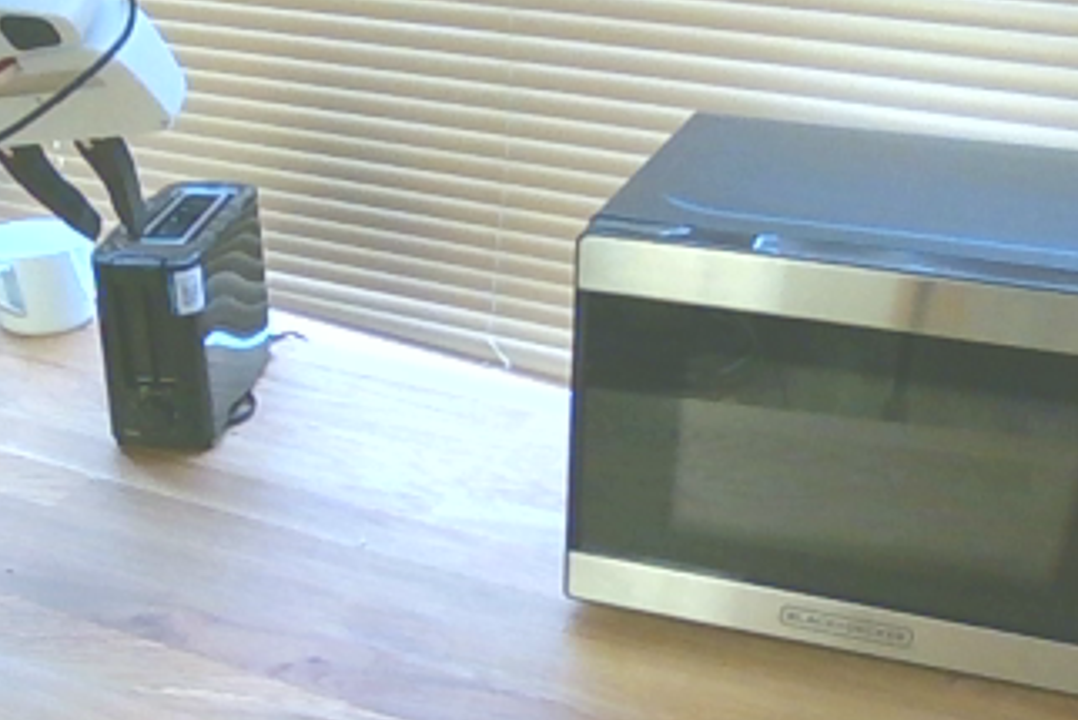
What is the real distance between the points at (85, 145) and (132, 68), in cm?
9.4
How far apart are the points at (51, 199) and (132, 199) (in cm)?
5.7
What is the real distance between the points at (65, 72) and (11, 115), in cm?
5.8
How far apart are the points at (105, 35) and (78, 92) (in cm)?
5.2
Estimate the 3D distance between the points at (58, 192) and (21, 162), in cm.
3.1
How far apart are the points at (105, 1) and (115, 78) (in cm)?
4.1
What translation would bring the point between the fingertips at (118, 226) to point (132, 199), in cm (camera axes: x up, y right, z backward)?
0.8, 2.1, 4.1
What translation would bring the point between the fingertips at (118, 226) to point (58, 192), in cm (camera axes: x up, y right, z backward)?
1.4, -2.9, 3.4
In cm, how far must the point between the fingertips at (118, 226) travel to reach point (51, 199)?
4.8
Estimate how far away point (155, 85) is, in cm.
76.7
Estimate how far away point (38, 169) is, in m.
0.852
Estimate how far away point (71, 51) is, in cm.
73.9
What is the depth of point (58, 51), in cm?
74.0
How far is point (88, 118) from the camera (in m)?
0.795
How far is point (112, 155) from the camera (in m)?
0.830
